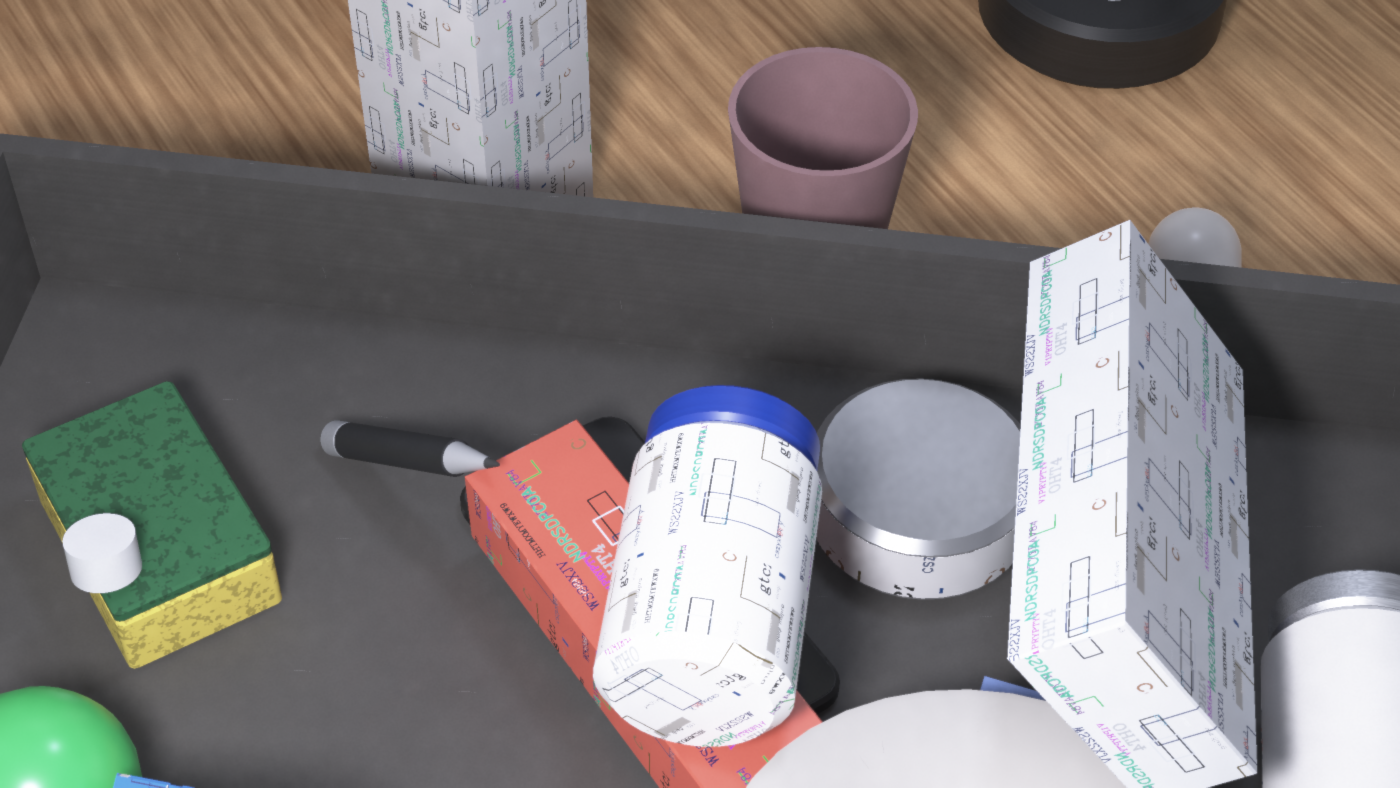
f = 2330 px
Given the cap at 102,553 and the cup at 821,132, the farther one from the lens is the cup.
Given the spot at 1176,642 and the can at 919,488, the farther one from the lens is the can at 919,488.
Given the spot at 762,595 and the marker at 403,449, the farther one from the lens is the marker at 403,449.
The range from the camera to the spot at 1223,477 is 78.8 centimeters.
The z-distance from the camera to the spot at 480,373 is 93.6 centimeters.
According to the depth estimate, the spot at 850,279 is 89.9 centimeters from the camera.
